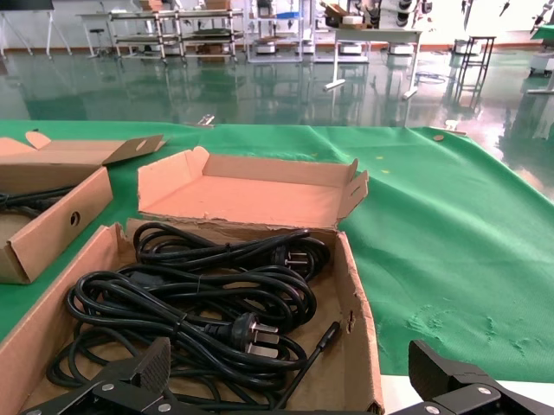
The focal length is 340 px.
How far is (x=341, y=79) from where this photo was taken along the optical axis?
362.6cm

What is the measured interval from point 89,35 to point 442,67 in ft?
15.62

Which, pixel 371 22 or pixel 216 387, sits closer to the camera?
pixel 216 387

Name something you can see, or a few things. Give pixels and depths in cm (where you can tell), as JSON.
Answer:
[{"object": "cords", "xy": [191, 303]}, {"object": "short-flap box", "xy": [52, 225], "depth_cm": 36.6}, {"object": "box wall", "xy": [359, 347], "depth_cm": 23.5}]

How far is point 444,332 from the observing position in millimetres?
287

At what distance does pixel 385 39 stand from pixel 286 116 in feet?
3.15

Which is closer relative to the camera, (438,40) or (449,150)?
(449,150)

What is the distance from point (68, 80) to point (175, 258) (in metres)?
4.47

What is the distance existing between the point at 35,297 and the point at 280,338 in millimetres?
245

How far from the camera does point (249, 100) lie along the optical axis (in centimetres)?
313.2

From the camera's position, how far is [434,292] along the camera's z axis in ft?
1.07

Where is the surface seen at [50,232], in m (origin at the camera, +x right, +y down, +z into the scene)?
(-0.247, 0.025, 0.364)

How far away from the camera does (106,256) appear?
34.3cm

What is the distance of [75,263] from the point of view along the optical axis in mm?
297

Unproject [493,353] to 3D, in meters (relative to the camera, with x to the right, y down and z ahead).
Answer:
(0.172, 0.115, 0.268)

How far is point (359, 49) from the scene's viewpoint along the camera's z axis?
4001 millimetres

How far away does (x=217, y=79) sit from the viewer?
3748 millimetres

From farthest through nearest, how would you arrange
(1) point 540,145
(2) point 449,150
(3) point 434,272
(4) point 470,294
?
(1) point 540,145
(2) point 449,150
(3) point 434,272
(4) point 470,294
